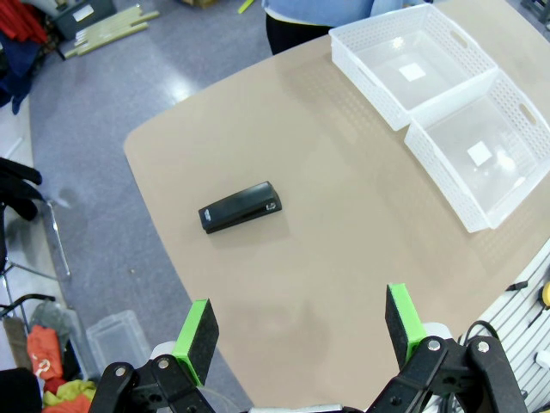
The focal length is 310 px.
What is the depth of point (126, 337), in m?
1.27
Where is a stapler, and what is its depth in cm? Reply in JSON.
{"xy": [241, 208], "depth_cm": 43.0}
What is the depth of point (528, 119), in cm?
45.2
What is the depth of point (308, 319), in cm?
42.1
